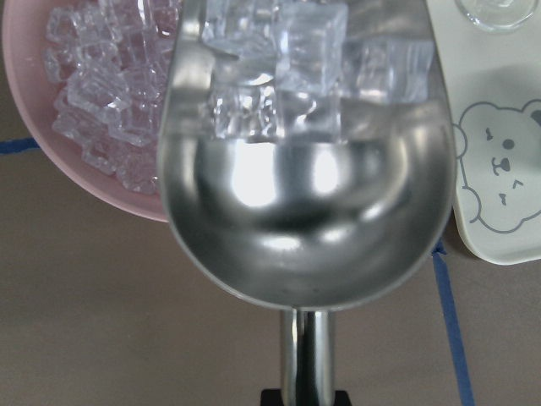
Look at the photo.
Work out how far the surface at (x=434, y=98) is from the camera's viewpoint. Reply in plain English.

It's 0.142m away.

For this image, determine the depth of the surface at (x=54, y=138). Reply in plain English.

Approximately 0.201m.

I'd like the distance from the camera to the surface at (x=122, y=281). Reply in plain English.

The depth is 0.281m.

From this vantage point, how far off is the surface at (x=353, y=185)? Reply in plain English.

Around 0.130m.

Tell me the distance from the viewpoint to the surface at (x=475, y=234). Reply in plain English.

It's roughly 0.297m from the lens.

Looking at this photo, what's the depth of the surface at (x=358, y=37)? Reply in plain English.

Approximately 0.144m.

